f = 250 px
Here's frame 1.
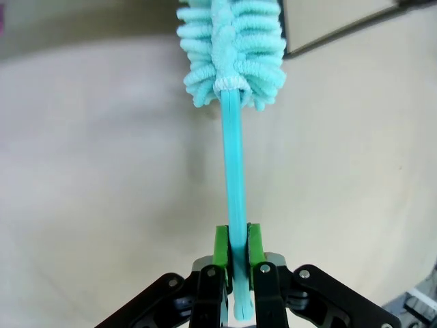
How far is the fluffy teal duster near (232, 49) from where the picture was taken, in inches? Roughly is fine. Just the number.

5

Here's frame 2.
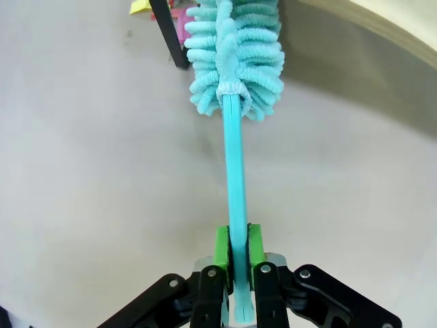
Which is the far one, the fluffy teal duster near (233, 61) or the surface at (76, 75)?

surface at (76, 75)

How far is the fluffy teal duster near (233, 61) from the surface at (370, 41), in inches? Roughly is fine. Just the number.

9

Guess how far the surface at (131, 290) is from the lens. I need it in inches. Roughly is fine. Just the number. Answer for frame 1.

9

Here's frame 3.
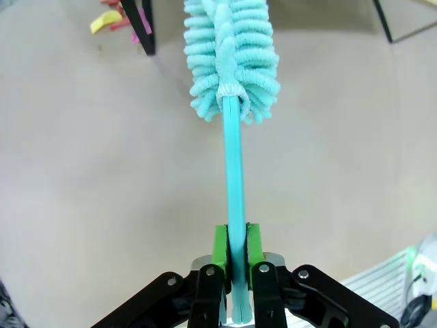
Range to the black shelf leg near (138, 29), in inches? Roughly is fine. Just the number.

8

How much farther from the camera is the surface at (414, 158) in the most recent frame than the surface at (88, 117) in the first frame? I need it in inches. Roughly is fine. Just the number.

6

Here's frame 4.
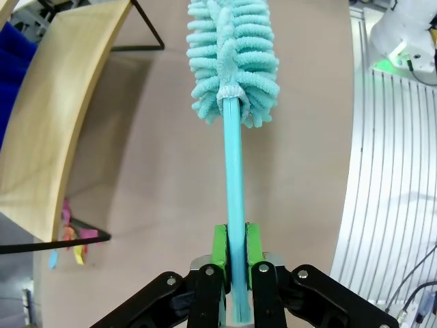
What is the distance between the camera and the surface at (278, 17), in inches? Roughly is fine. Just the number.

18

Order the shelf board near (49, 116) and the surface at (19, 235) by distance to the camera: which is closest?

shelf board near (49, 116)

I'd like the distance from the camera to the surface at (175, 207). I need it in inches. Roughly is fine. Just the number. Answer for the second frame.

10

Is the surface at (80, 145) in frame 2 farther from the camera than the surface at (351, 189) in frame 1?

No.

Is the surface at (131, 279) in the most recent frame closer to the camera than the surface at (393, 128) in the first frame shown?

No.

